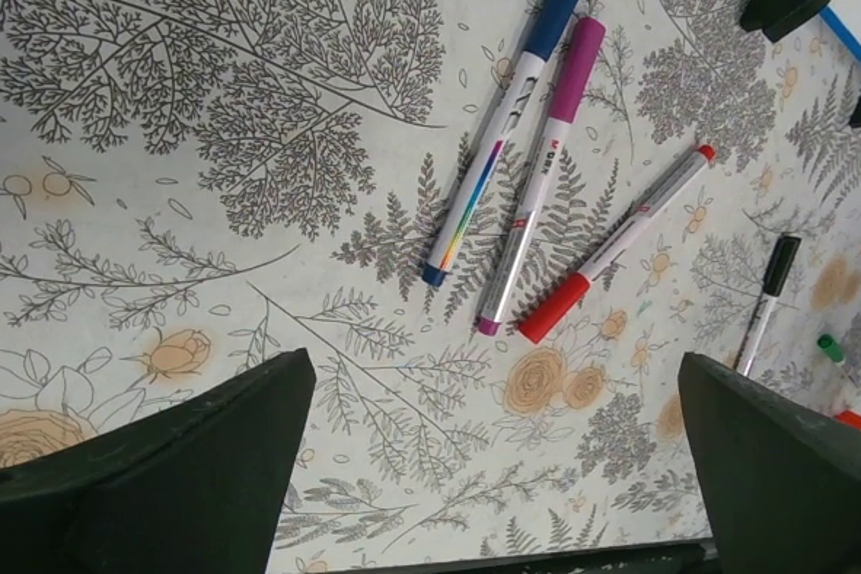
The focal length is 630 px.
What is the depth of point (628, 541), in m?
0.46
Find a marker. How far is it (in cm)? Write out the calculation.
Position in the image: (590, 31)
Edges: (488, 334), (594, 19)
Apparent size = √((594 − 488)² + (334 − 19)²) = 332 px
Actual size ≈ 14.1 cm
Depth = focal length × actual size / apparent size = 630 × 14.1 / 332 = 26.8 cm
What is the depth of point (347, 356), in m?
0.26
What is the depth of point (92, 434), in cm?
21.0
